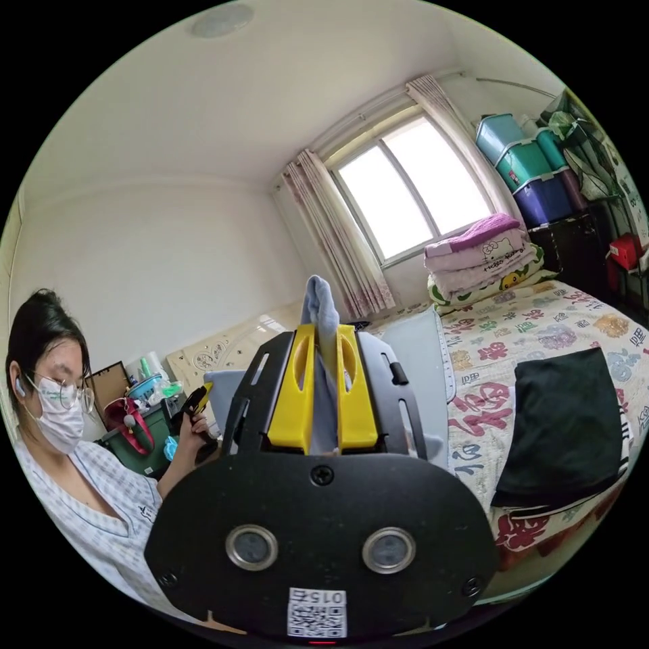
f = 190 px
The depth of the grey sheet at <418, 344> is 1.2 m.
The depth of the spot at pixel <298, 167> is 2.2 m.
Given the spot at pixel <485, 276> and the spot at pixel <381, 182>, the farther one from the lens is the spot at pixel <381, 182>.
